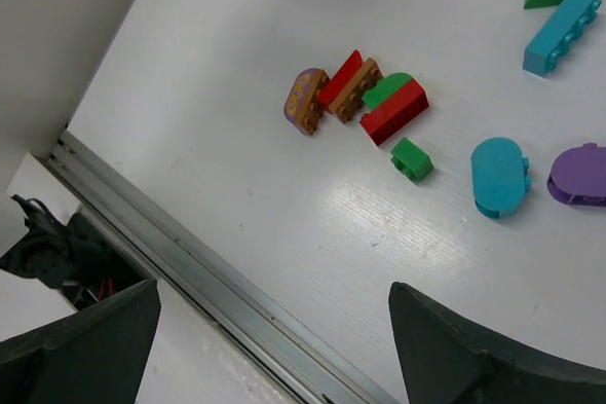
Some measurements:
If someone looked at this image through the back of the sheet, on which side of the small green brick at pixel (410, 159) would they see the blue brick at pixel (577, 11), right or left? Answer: Left
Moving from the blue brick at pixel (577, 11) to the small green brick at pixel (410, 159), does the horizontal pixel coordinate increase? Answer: No
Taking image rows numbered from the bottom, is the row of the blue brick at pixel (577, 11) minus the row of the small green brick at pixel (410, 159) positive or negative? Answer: Positive
